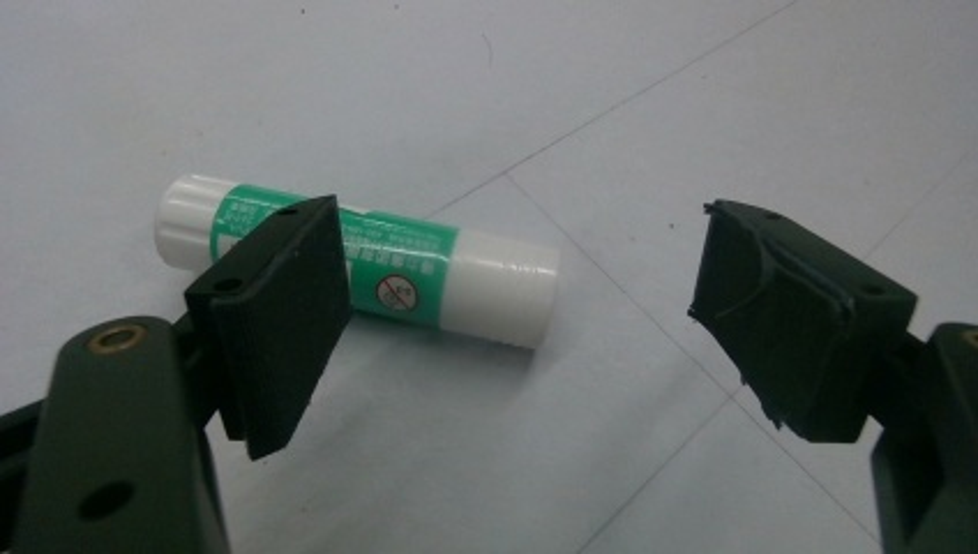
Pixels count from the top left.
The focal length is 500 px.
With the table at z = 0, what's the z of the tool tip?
33 millimeters
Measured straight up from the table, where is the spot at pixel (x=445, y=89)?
0 millimeters
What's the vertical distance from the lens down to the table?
124 millimeters
